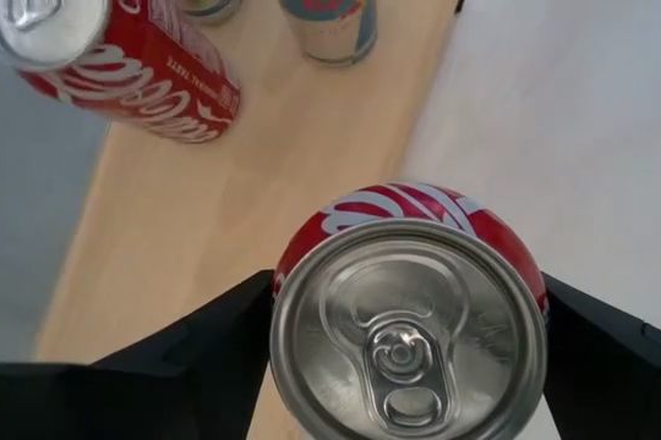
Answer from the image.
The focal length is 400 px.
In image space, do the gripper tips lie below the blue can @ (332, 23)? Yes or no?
yes
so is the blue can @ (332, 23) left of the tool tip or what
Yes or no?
yes
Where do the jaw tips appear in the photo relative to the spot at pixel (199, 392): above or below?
above
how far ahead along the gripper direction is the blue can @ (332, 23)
11.7 centimeters
